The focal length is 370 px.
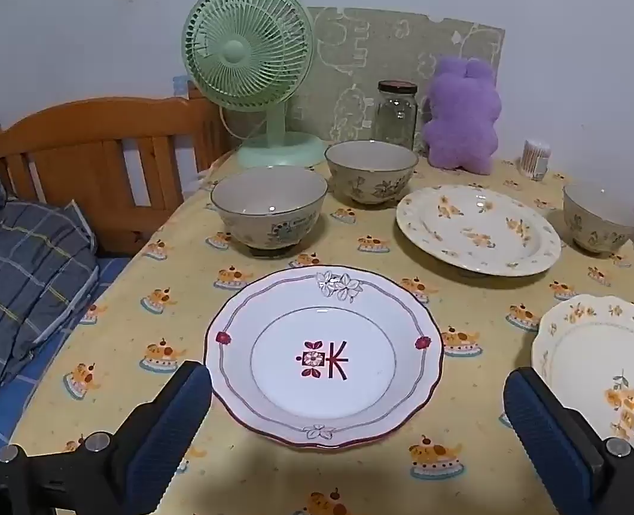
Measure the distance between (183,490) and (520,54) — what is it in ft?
2.696

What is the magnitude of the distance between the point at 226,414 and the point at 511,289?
0.999 feet

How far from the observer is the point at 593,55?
512mm

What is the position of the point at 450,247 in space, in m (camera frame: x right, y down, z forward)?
(0.139, -0.010, 0.368)

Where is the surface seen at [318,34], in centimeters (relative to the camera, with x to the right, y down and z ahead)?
(-0.7, -43.2, 62.3)

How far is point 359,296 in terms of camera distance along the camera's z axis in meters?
0.322

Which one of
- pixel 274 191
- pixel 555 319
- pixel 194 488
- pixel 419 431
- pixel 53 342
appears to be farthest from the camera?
pixel 53 342

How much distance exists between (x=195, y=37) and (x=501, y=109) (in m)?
0.544

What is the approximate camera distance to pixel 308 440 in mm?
199

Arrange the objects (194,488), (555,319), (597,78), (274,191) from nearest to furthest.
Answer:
(194,488)
(555,319)
(274,191)
(597,78)

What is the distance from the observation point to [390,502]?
19.0 centimetres

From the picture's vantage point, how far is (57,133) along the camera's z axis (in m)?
0.788

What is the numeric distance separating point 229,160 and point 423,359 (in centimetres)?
54.1

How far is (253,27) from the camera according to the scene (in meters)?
0.434

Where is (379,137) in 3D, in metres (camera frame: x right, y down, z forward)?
(0.111, -0.220, 0.641)

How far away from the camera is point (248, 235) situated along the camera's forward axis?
36.3cm

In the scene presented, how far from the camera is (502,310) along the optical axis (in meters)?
0.329

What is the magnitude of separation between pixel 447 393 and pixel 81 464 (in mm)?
257

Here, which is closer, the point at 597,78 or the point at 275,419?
the point at 275,419

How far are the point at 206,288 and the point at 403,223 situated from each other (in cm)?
22.6

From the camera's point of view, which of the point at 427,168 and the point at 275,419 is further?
the point at 427,168

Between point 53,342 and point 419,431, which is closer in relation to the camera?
point 419,431

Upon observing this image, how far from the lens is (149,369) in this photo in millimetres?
279
